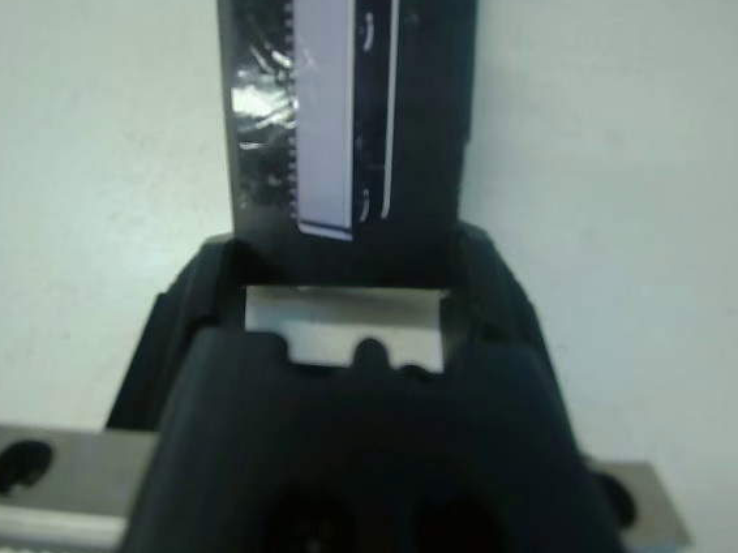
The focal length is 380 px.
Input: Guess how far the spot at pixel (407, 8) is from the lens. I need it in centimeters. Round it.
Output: That's 10 cm.
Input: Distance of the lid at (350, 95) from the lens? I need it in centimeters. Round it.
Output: Roughly 10 cm.
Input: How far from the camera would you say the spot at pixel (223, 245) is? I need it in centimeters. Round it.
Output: Depth: 9 cm.
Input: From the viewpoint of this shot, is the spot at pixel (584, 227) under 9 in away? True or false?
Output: True.
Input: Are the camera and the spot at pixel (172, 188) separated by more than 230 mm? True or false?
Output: False.
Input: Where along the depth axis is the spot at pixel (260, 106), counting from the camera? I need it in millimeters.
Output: The spot at pixel (260, 106) sits about 96 mm away.
